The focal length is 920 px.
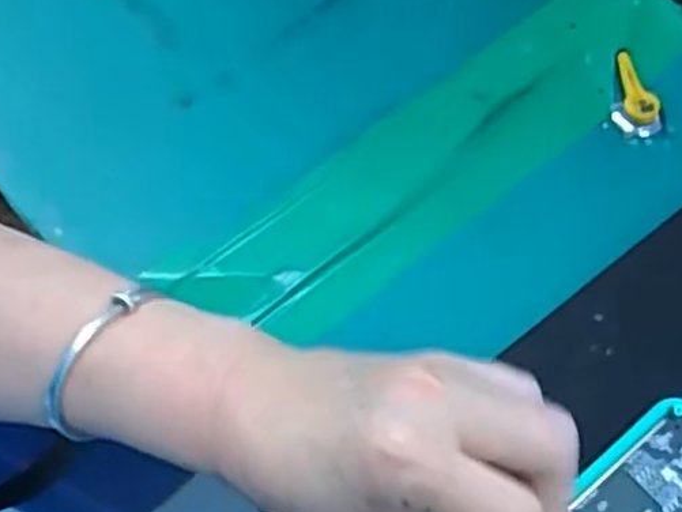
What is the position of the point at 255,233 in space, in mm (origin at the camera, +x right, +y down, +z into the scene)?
(-39, -10, 421)

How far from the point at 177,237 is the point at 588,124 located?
20.2cm

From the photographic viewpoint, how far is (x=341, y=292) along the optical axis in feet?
1.344

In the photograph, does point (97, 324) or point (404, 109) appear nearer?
point (97, 324)

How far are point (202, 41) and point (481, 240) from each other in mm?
179

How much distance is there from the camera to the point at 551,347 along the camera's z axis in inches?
14.90

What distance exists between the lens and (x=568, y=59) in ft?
1.496

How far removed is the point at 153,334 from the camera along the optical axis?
0.331 m

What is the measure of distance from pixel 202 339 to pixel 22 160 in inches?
6.80

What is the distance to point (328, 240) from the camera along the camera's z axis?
0.418 m

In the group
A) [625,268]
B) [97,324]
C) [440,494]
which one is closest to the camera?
[440,494]

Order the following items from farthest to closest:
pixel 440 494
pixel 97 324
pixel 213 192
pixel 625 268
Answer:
pixel 213 192 → pixel 625 268 → pixel 97 324 → pixel 440 494

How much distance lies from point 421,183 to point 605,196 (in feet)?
0.285

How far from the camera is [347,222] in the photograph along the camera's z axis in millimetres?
421

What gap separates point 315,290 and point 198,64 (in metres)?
0.141

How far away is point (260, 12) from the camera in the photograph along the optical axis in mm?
487

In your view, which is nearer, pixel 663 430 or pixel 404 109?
pixel 663 430

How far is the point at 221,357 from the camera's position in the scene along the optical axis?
0.326m

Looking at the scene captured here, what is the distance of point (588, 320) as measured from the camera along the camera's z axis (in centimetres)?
38.2

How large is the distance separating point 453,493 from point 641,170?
0.224 meters

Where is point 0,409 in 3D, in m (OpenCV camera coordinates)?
(-0.130, 0.059, 0.358)

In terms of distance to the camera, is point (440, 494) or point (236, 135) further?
point (236, 135)

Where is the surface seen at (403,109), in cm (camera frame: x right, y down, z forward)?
(3.0, -7.0, 44.6)
